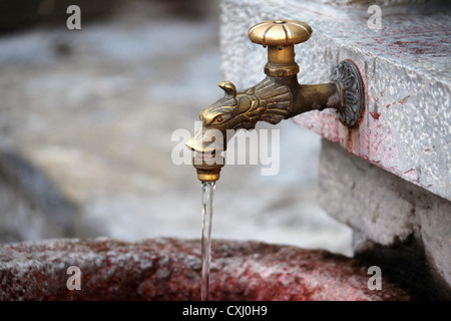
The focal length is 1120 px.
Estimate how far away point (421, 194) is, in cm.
88.5
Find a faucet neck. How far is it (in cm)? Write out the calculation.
Position in the image: (281, 61)
Opposite edges: (278, 76), (285, 45)
Size in pixels = √((285 - 278)² + (76 - 45)²) = 32 px
True size ≈ 2.4 cm
Depth = focal length × true size / size in pixels = 1120 × 2.4 / 32 = 84.0 cm
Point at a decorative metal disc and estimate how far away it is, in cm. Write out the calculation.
Position in the image: (350, 93)
Opposite edges: (346, 60), (353, 125)
Size in pixels = √((353 - 346)² + (125 - 60)²) = 65 px
True size ≈ 5.0 cm
Depth = focal length × true size / size in pixels = 1120 × 5.0 / 65 = 86.2 cm
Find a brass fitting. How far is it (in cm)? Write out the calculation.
Position in the image: (275, 94)
Opposite edges: (186, 144), (349, 60)
Size in pixels = √((349 - 186)² + (144 - 60)²) = 183 px
True size ≈ 13.8 cm
Depth = focal length × true size / size in pixels = 1120 × 13.8 / 183 = 84.5 cm
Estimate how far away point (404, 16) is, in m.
0.911
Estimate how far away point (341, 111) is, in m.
0.877
